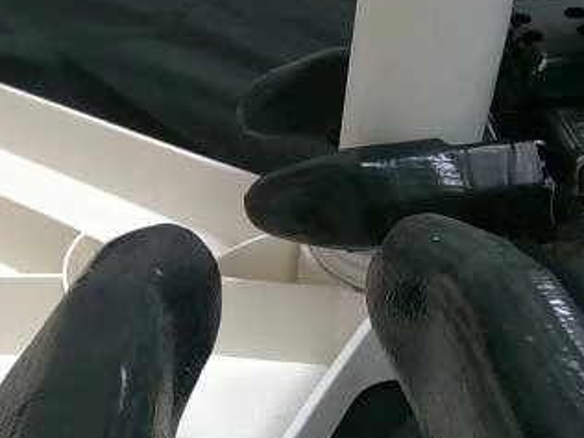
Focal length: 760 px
[request] how far between point x=453, y=311 and point x=274, y=219
Use cm. No need to be exact.
[reply] They're about 10 centimetres apart.
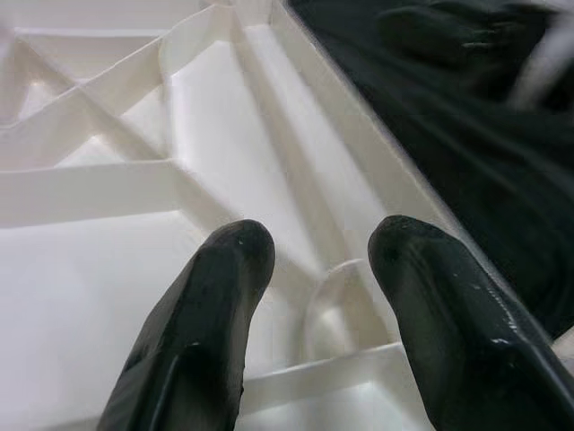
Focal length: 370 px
[request] how far between point x=174, y=291 and point x=425, y=382
Use cm. No need to be exact.
[reply] They're about 5 centimetres apart.
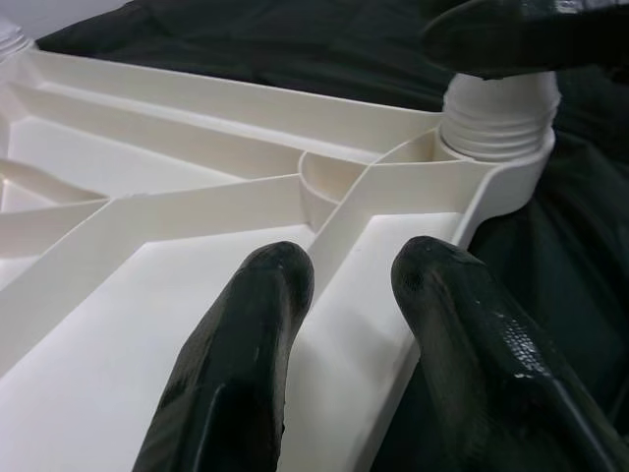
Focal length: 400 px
[request] how far between point x=93, y=26 and point x=519, y=181
Use cm. No need to be exact.
[reply] They're about 44 centimetres apart.
